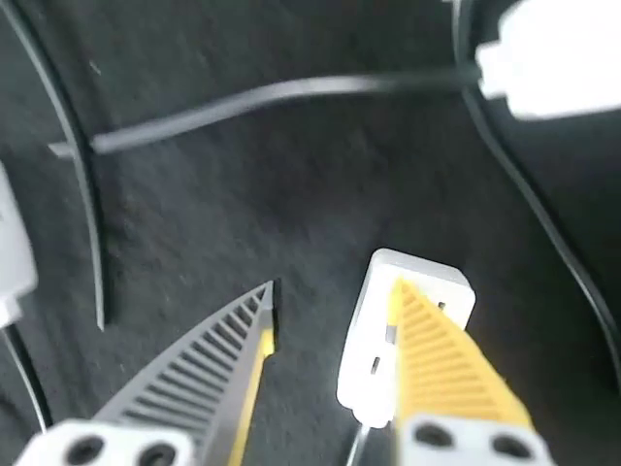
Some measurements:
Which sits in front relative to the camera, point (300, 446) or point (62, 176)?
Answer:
point (62, 176)
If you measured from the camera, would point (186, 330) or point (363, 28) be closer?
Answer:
point (363, 28)
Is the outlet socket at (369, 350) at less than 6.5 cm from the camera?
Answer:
No
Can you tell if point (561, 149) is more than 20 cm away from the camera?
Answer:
No
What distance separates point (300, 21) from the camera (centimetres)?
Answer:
12.0
